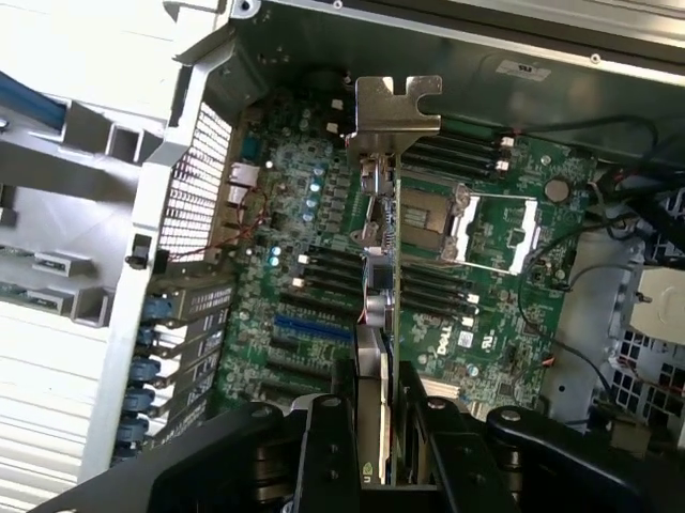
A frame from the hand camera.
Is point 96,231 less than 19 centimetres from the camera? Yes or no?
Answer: No.
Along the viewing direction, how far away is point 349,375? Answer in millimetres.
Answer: Its depth is about 135 millimetres.
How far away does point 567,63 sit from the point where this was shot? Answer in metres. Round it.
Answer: It's 0.22 metres away.
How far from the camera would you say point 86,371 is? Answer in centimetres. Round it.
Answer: That's 41 centimetres.
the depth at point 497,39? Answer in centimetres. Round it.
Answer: Roughly 22 centimetres.
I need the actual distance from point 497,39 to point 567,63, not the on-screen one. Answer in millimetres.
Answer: Approximately 40 millimetres.
